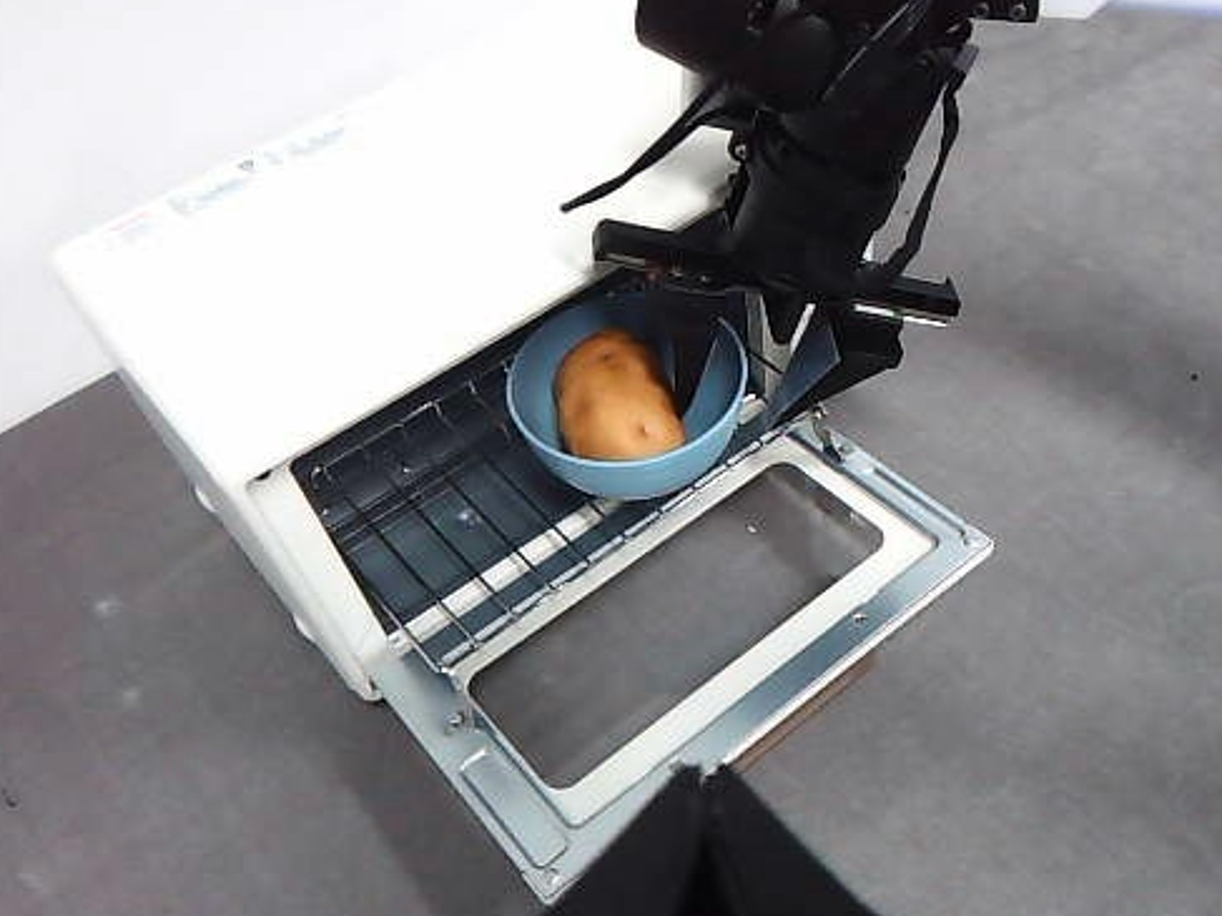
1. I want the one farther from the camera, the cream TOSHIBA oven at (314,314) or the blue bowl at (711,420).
The blue bowl is the more distant one.
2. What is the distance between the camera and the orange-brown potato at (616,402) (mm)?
It's 554 millimetres away.
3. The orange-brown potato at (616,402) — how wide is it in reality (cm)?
Looks like 5.4 centimetres.
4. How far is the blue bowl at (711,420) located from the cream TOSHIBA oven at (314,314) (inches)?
Approximately 7.6 inches.
